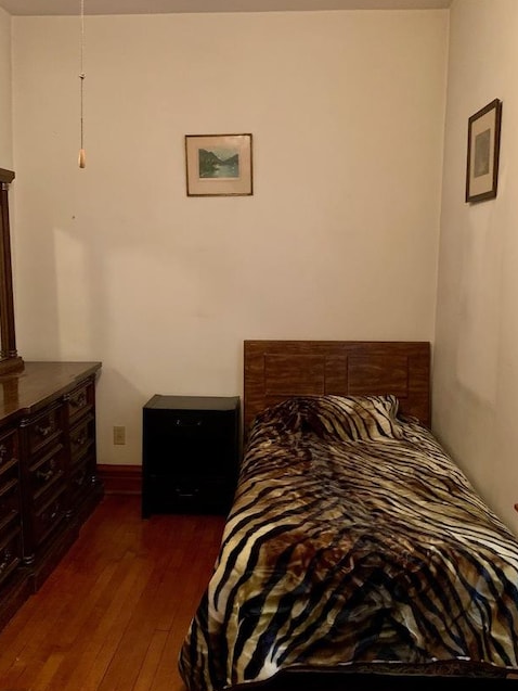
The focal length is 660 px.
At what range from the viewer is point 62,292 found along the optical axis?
3.78 meters

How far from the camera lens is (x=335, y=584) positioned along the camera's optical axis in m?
2.04

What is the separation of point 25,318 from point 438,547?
8.86 feet

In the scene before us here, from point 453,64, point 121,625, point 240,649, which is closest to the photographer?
point 240,649

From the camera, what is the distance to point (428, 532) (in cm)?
222

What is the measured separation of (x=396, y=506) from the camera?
2432 millimetres

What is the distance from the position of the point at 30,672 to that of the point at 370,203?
2.76 meters

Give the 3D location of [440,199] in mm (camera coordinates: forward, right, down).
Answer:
(3644, 996, -806)

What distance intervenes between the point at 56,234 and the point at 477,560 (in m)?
2.81

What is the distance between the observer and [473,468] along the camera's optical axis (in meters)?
2.95

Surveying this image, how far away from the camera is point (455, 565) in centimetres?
206

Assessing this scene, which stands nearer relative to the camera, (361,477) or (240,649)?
(240,649)

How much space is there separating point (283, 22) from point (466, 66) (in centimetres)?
103

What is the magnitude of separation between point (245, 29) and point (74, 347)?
79.8 inches

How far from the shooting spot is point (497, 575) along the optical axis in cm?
205

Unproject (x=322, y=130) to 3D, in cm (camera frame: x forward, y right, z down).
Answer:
(363, 35, -119)

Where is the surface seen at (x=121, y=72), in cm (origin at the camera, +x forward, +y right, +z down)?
(361, -76, -152)

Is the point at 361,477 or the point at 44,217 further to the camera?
the point at 44,217

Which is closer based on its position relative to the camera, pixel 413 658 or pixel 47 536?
pixel 413 658

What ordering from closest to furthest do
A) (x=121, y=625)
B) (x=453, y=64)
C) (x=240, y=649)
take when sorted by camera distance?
1. (x=240, y=649)
2. (x=121, y=625)
3. (x=453, y=64)

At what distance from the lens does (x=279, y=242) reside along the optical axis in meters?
3.72

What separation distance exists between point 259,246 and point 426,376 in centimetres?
119

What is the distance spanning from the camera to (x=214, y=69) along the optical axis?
11.8 ft
